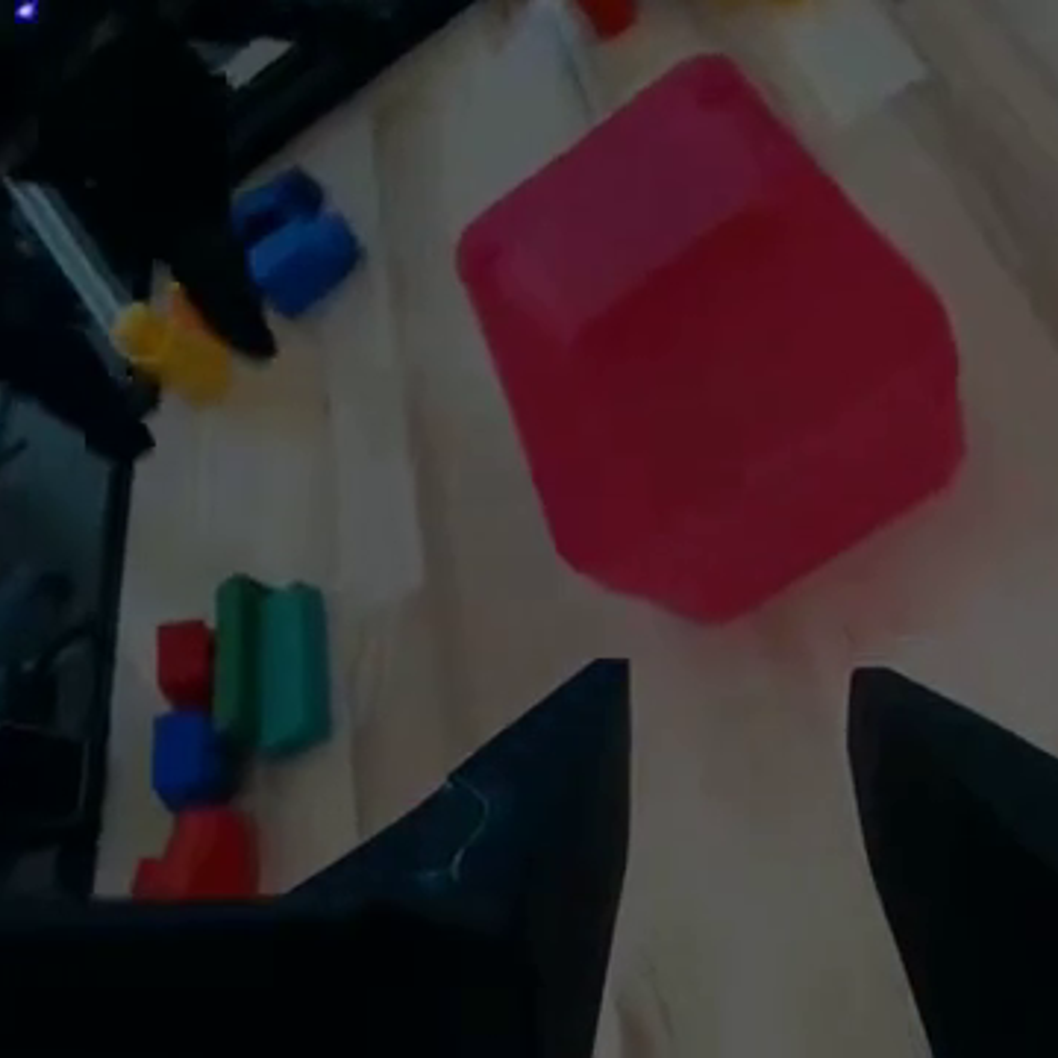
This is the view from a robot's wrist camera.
[request] Any idea how wide the red tub at <709, 336> is? A rough figure will do.
[reply] I'd estimate 127 mm.
